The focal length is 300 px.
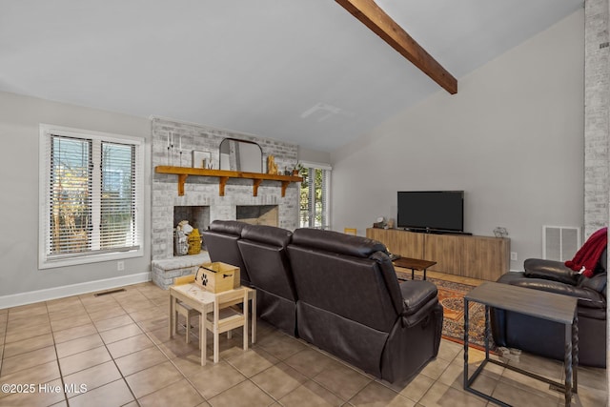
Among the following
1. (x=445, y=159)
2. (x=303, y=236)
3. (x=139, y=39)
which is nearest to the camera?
(x=303, y=236)

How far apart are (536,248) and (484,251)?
30.0 inches

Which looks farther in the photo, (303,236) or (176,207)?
(176,207)

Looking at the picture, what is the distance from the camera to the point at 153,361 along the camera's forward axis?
2346 mm

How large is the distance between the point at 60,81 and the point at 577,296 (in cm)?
540

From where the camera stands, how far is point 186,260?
4.43 m

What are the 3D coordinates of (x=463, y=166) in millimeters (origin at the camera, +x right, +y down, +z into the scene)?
(2882, -675, 5465)

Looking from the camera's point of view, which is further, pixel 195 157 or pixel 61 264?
pixel 195 157

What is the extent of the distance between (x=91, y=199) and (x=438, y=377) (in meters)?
4.47

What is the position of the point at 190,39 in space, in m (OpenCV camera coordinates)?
(-1.26, -1.80, 3.31)

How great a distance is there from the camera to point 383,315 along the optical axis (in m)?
1.92

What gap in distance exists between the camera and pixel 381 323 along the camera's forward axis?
1949 mm

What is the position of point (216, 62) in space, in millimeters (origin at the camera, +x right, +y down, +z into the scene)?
(-1100, -1761, 3756)

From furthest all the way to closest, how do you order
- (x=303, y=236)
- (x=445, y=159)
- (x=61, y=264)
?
(x=445, y=159) → (x=61, y=264) → (x=303, y=236)

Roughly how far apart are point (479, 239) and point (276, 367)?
159 inches

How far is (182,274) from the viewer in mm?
4242

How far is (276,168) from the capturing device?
6148 mm

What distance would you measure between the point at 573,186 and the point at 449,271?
2160mm

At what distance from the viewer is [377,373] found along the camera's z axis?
6.64 ft

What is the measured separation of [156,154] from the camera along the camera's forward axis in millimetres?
4527

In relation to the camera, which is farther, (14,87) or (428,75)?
(428,75)

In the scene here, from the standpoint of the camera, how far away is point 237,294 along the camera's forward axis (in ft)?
8.18

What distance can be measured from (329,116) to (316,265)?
14.1 feet
